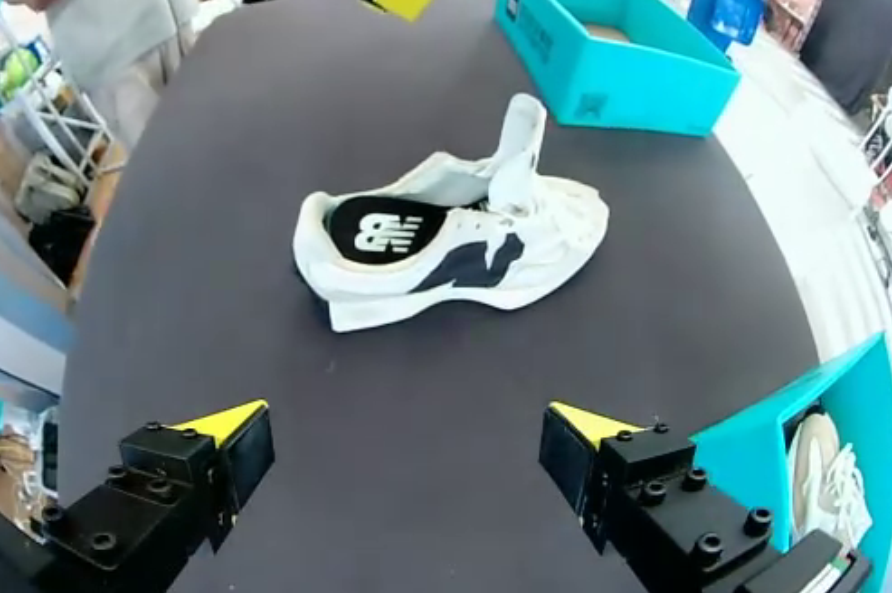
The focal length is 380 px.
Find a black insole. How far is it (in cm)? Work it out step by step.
Location: (377, 232)
Edge pixels: (384, 264), (389, 197)
Apparent size = sqrt((389 - 384)^2 + (264 - 197)^2) = 67 px
Real size: about 5.4 cm
Depth = focal length * real size / apparent size = 380 * 5.4 / 67 = 30.6 cm
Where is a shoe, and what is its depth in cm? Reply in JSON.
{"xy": [485, 232], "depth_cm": 27.8}
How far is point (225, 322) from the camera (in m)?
0.34
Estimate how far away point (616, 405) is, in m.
0.29
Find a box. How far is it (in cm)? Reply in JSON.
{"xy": [666, 80], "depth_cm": 37.5}
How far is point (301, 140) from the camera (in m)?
0.45
